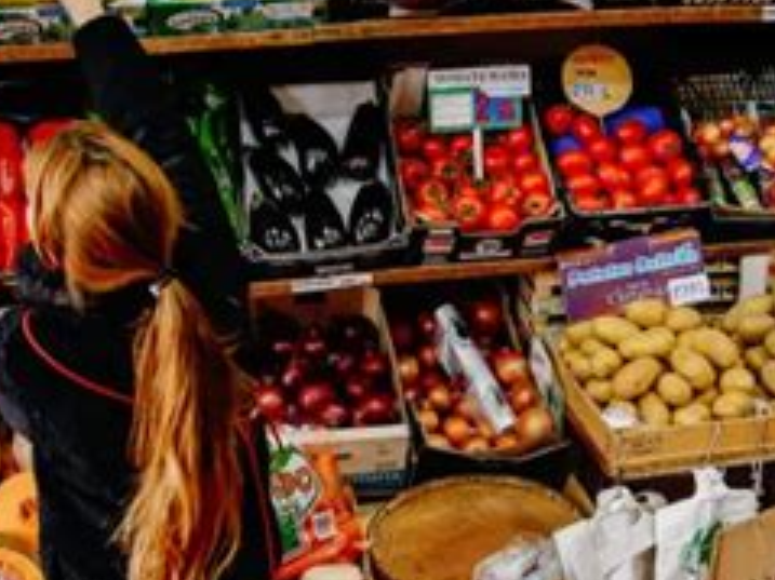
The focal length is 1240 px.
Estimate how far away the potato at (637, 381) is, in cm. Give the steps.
Edge pixels: (614, 393), (661, 362)
Real size ≈ 12.3 cm
Size in pixels = √((661 - 614)² + (393 - 362)²) = 56 px
Depth = focal length · real size / size in pixels = 1240 · 12.3 / 56 = 272.4 cm
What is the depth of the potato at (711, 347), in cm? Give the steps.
Edge pixels: (688, 330), (738, 364)
Real size ≈ 13.6 cm
Size in pixels = √((738 - 688)² + (364 - 330)²) = 60 px
Depth = focal length · real size / size in pixels = 1240 · 13.6 / 60 = 281.1 cm
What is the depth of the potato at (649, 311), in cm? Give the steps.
Edge pixels: (625, 317), (670, 308)
Real size ≈ 10.7 cm
Size in pixels = √((670 - 625)² + (317 - 308)²) = 46 px
Depth = focal length · real size / size in pixels = 1240 · 10.7 / 46 = 288.4 cm
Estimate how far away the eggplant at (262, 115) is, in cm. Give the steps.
Edge pixels: (253, 86), (276, 144)
Real size ≈ 15.1 cm
Size in pixels = √((276 - 253)² + (144 - 86)²) = 62 px
Depth = focal length · real size / size in pixels = 1240 · 15.1 / 62 = 302.0 cm
